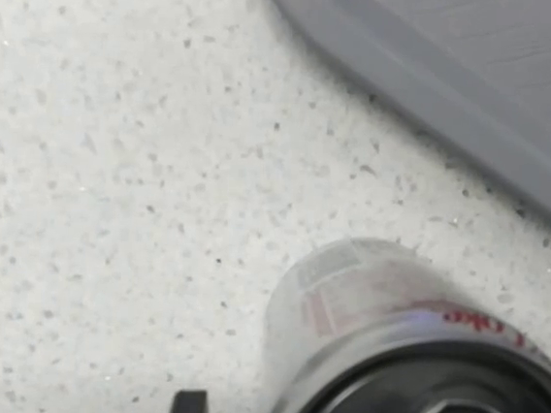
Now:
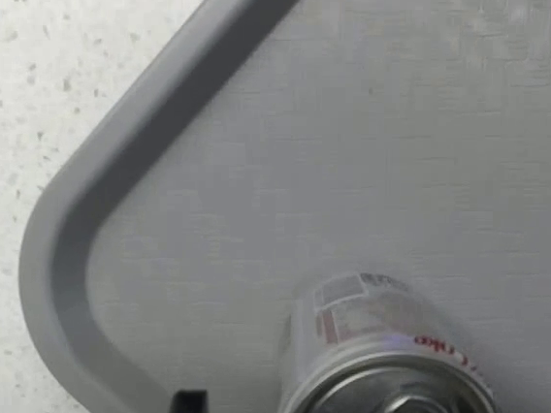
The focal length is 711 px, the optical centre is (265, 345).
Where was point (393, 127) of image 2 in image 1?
out of view
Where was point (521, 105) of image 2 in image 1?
out of view
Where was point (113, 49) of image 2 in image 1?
out of view
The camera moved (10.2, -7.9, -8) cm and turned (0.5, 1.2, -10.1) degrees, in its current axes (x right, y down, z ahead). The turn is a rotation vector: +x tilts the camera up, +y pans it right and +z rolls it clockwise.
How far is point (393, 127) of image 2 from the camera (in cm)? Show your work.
Same point in image 1: out of view, so can't triangulate
Depth by eye ≈ 25.3 cm
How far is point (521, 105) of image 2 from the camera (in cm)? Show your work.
Same point in image 1: out of view, so can't triangulate
Depth by eye ≈ 25.0 cm
